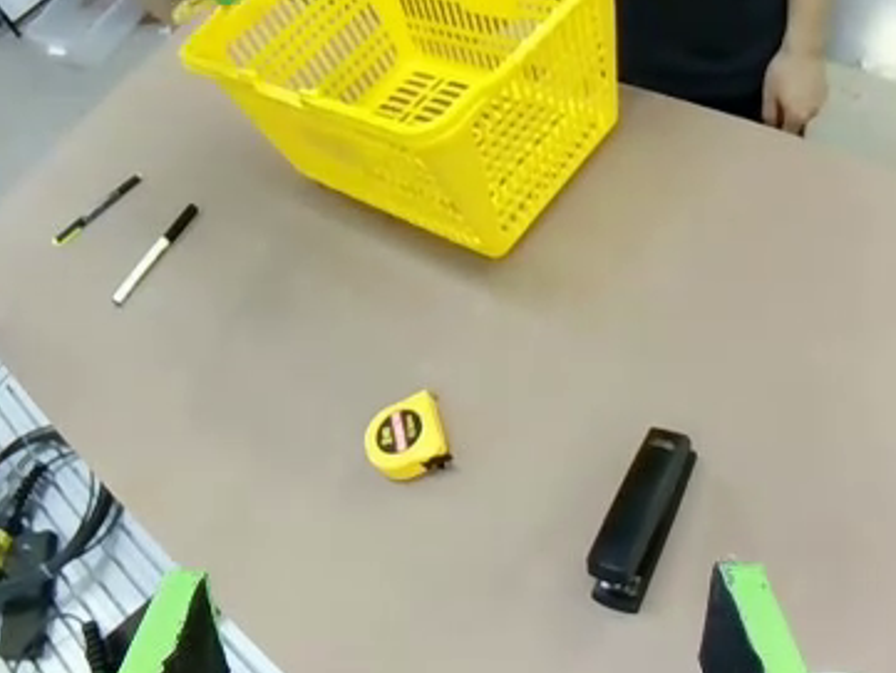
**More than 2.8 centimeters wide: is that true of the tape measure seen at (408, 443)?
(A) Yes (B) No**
A

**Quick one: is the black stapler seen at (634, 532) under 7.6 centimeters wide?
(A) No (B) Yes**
B

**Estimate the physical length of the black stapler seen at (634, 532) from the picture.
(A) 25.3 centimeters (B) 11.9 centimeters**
B

